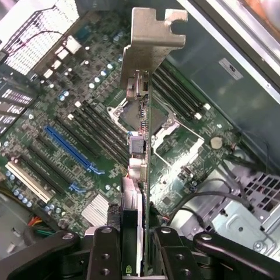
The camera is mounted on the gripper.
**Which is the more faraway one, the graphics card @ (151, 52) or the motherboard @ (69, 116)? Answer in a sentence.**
From the camera's viewpoint, the farther of the graphics card @ (151, 52) and the motherboard @ (69, 116) is the motherboard.

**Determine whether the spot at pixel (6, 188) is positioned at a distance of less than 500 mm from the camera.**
yes

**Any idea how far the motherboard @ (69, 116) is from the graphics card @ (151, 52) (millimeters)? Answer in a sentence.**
Going straight from the motherboard @ (69, 116) to the graphics card @ (151, 52) covers 245 mm.

